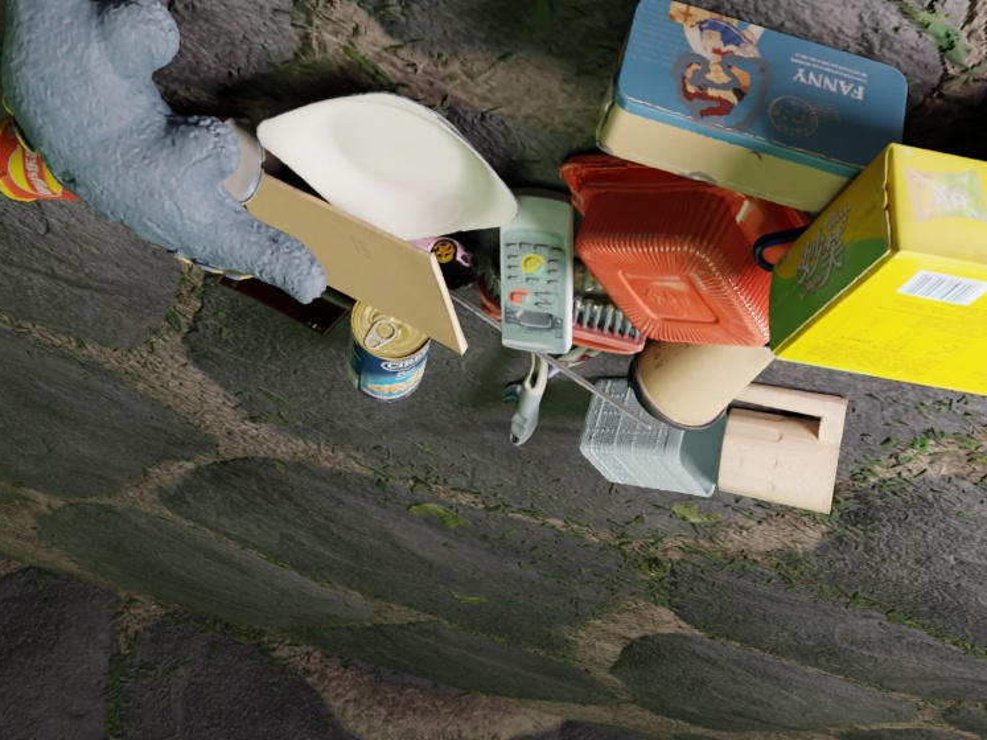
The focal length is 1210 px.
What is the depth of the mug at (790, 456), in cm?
111.9
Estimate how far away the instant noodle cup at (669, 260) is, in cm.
85.4
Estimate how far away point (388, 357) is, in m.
1.093
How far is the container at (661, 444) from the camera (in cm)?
114.8
